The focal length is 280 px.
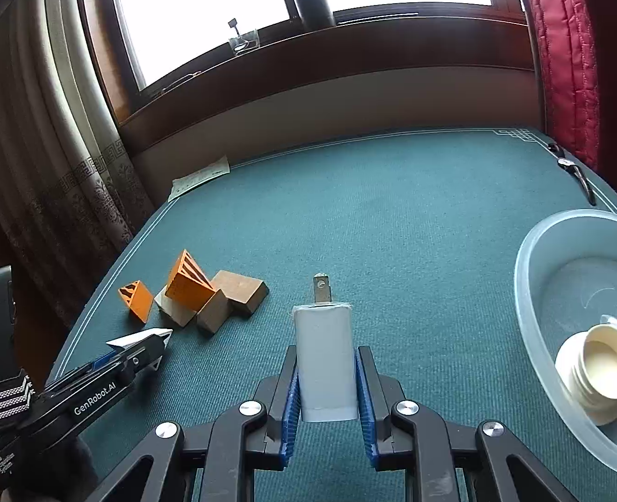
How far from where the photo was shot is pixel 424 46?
42.2 centimetres

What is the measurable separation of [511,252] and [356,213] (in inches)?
6.61

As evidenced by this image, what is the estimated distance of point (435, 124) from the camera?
0.508 meters

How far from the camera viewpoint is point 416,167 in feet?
1.183

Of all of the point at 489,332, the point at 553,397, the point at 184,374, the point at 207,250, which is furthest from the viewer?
the point at 207,250

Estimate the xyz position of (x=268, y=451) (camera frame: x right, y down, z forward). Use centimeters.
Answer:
(-1.2, 5.2, 6.1)

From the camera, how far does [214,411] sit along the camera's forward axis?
17.1cm

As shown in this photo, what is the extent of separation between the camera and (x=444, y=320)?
177mm

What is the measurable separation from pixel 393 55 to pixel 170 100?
52.5 cm

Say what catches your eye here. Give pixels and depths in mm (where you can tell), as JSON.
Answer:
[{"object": "white plug adapter", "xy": [324, 362], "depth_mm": 96}, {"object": "white block", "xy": [135, 339], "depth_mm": 195}, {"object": "clear bowl", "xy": [533, 288]}, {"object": "cream cup", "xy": [607, 362]}, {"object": "green table", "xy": [422, 233], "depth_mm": 254}]

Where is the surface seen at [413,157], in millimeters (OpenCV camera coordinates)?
(152, -141, 384)

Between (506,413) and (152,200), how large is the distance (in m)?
0.921

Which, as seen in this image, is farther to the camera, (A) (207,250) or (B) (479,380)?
(A) (207,250)

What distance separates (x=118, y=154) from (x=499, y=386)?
0.914 meters

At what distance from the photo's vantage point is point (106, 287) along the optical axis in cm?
36.9

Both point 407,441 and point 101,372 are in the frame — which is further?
point 101,372

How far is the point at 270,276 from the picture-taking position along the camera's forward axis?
26.8 cm

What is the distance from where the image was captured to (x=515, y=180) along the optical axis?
28.2cm
